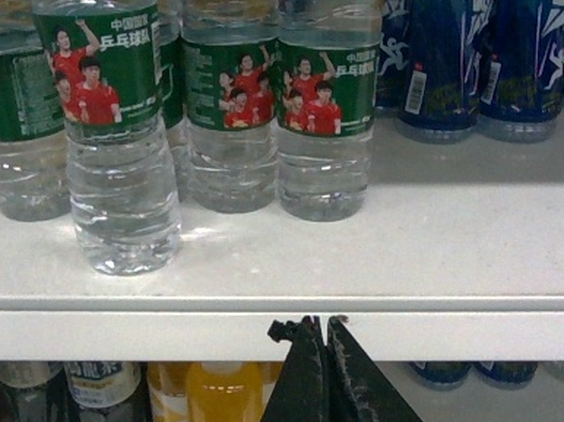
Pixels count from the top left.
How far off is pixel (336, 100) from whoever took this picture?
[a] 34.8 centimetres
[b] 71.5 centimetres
[a]
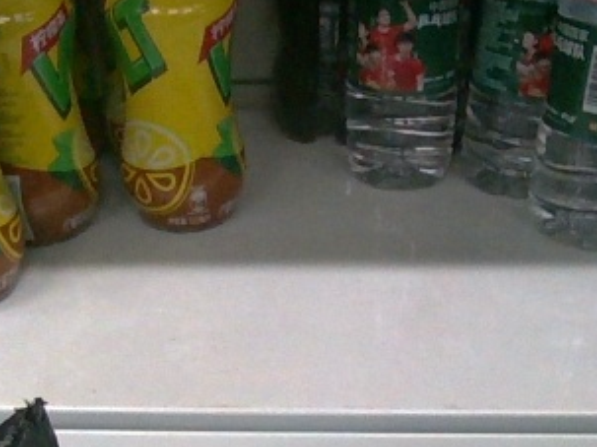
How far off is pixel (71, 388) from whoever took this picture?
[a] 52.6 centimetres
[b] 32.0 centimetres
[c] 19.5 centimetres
[b]
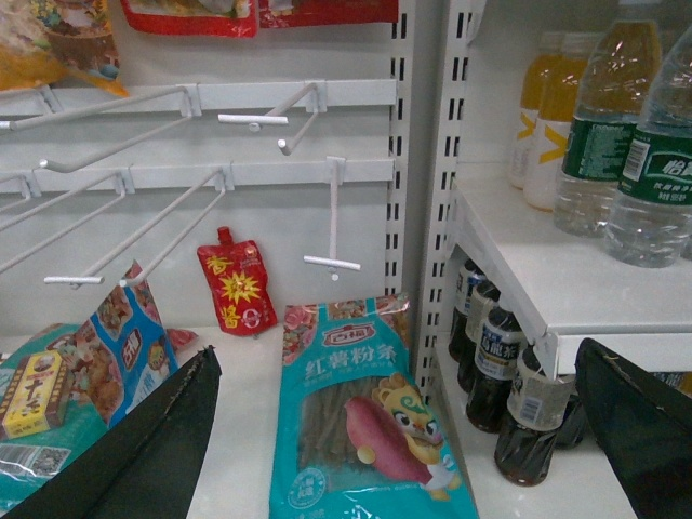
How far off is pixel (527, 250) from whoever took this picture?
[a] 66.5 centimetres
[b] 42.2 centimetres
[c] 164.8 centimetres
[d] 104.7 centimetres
[b]
